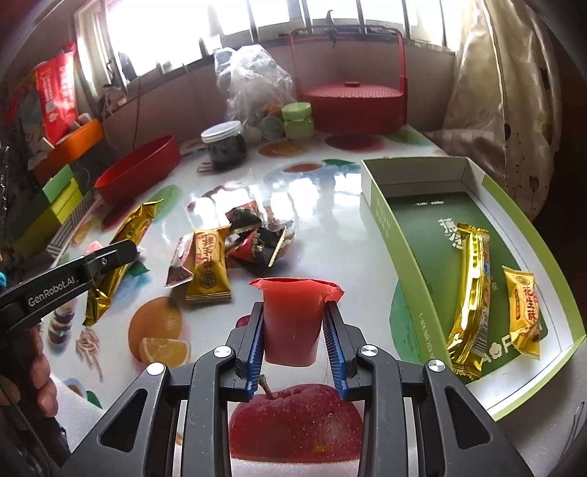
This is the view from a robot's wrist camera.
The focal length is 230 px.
What depth does the camera see the surface at (256,273) at? No need to be exact. 19cm
Give the depth of the surface at (144,131) relative to the camera. No need to be exact. 51cm
Work out how far the surface at (254,379) is from the camera's viewpoint. No need to be exact. 7cm
How far off is the surface at (369,282) from whoever took this picture? No need to be exact. 16cm
Compute the depth of the surface at (234,371) in camera coordinates. No need to be exact. 7cm
Compute the depth of the surface at (222,382) in camera coordinates. No need to be exact. 6cm
Where along the depth axis is the surface at (122,294), counting from the camera? No need to be exact. 19cm
